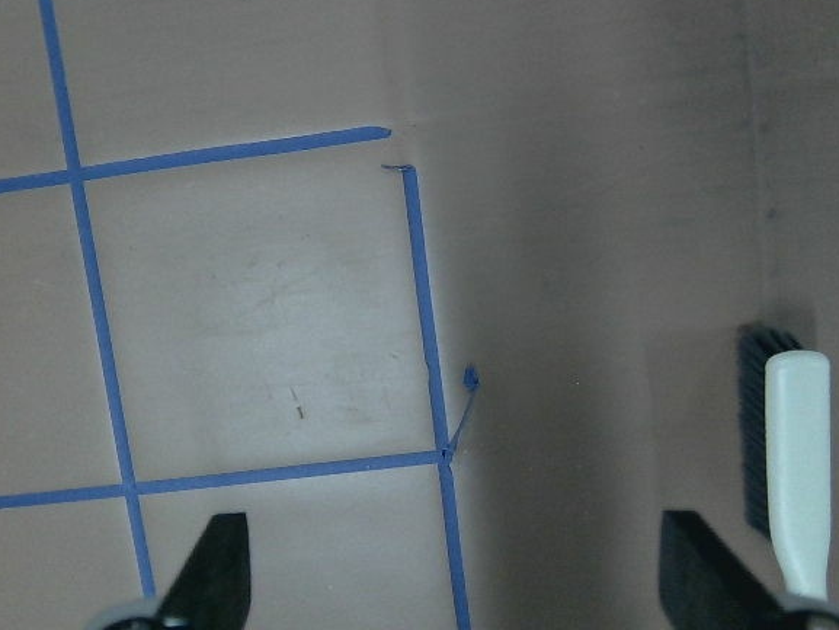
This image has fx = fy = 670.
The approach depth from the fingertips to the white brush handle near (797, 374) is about 26.4 centimeters.
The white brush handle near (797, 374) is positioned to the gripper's right.
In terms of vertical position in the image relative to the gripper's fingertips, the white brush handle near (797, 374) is further up.
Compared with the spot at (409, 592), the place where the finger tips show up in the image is higher.
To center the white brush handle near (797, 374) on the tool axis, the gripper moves 23.1 centimeters to the right and 3.0 centimeters down.
